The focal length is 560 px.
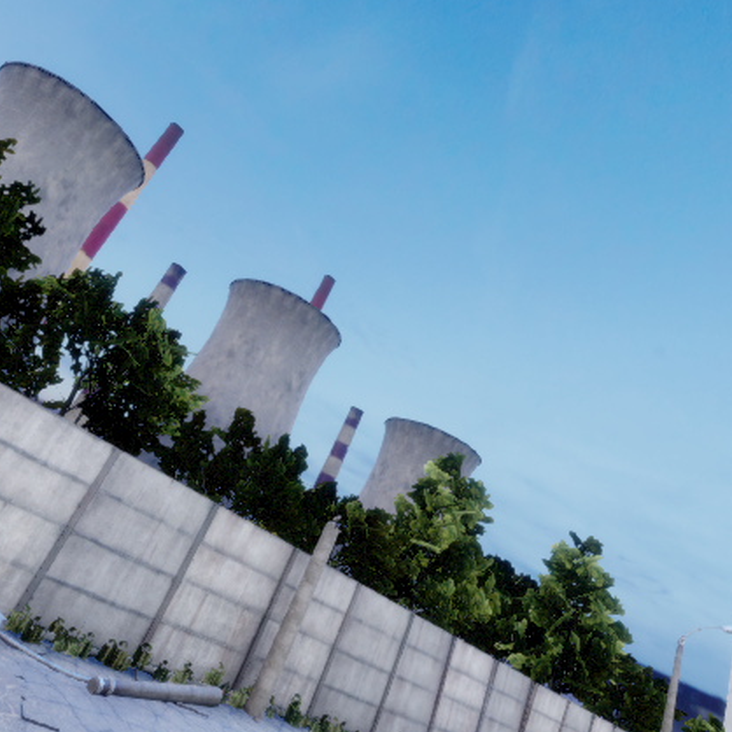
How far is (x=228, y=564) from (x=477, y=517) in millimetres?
12869

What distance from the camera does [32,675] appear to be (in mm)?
9184

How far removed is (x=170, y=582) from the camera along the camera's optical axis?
1332 cm

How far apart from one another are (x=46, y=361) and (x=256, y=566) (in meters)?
10.1

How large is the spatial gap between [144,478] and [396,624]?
1026cm

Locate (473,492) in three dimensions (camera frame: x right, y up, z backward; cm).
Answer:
(446, -532, -2544)

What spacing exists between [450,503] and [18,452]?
18.1 metres

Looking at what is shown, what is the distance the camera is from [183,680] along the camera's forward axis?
1283cm

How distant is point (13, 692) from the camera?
804 centimetres

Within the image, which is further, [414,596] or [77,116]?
[77,116]

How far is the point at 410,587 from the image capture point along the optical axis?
22.9 m

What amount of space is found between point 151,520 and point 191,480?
232 inches

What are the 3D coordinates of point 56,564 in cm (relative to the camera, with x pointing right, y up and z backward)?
(-645, -408, -1147)

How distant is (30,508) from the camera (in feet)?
36.1

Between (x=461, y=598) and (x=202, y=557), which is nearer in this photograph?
(x=202, y=557)

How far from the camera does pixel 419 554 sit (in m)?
24.1

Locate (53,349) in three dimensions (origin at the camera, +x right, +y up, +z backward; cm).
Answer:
(-938, 51, -1591)

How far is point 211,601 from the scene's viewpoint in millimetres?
14118

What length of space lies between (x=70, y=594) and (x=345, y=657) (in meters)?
8.75

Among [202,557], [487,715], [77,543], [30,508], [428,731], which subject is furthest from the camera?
[487,715]

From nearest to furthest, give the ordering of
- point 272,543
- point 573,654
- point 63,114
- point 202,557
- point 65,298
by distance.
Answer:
point 202,557 < point 272,543 < point 65,298 < point 573,654 < point 63,114

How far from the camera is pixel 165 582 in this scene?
13.2m
